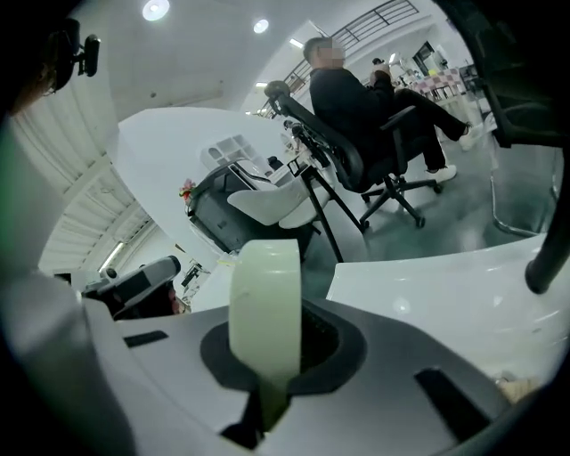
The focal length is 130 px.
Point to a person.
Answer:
[355,98]

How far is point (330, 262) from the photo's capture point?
96.9 centimetres

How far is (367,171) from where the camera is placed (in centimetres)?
60.8

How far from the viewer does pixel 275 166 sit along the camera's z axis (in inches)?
119.12

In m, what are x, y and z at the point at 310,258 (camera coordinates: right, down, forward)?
(0.197, 0.266, 1.154)

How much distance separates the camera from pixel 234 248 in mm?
1151

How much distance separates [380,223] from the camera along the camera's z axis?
87.5 cm

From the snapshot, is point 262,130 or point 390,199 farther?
point 262,130

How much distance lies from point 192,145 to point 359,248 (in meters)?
3.01

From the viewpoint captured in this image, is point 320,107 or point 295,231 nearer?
point 320,107

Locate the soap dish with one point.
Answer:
(264, 313)

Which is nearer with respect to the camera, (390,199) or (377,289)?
(377,289)

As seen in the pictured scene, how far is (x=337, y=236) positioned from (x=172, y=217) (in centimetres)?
149.8

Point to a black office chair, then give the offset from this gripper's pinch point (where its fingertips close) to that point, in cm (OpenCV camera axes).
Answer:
[330, 147], offset (26.0, -53.2, 59.8)

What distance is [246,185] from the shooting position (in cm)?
103.9

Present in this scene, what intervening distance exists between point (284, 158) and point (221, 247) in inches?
116.41

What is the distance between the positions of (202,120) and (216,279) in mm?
3198

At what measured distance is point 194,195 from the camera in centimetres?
84.6

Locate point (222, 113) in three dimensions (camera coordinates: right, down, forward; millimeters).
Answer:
(-1555, -2725, 2420)

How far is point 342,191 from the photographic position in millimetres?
1662
